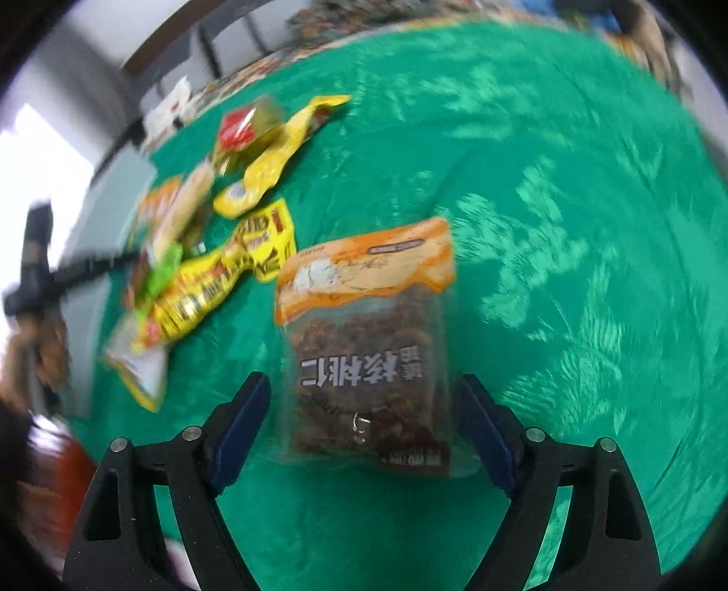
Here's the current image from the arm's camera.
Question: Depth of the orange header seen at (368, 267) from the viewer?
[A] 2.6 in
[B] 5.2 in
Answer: B

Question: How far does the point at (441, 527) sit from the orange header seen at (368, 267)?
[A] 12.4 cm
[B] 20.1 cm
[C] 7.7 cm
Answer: A

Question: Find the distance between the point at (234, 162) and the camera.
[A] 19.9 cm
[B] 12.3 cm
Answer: A

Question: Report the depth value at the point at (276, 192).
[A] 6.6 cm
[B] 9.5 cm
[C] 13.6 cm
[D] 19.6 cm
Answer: D

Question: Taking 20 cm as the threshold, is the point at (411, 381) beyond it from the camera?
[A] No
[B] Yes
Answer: A

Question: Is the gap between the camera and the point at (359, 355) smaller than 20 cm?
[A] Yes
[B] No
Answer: A

